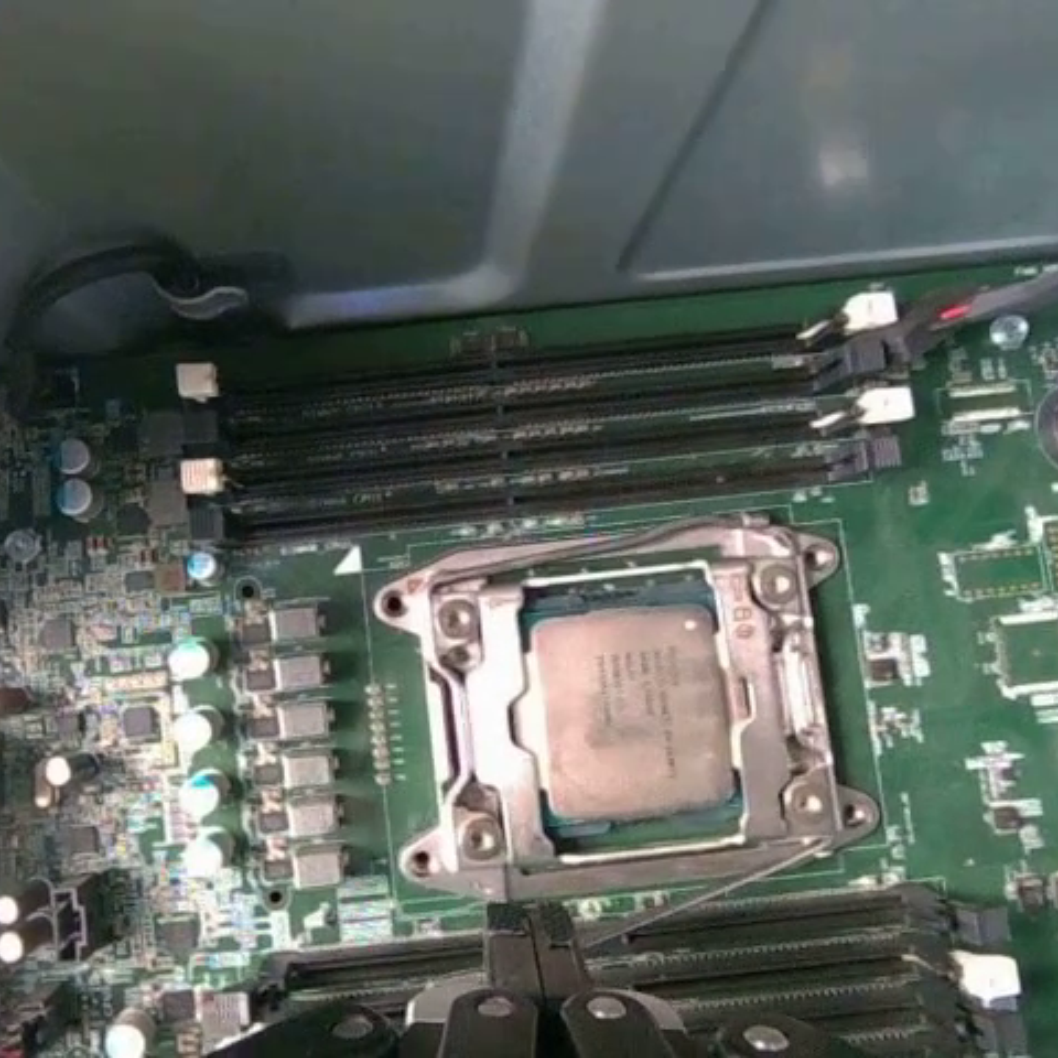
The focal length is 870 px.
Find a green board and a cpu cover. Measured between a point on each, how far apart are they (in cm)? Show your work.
Green board: pixel (1003, 752), depth ≈ 18.9 cm
Cpu cover: pixel (783, 761), depth ≈ 18.2 cm
Offset in the image plane ≈ 5.2 cm
Depth offset = 18.9 − 18.2 = 0.7 cm
Straight-line distance = √(offset in the image plane² + depth offset²) = √(5.2² + 0.7²) = 5.2 cm
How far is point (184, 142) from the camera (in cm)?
13.1
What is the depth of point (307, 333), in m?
0.201
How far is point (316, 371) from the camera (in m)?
0.199
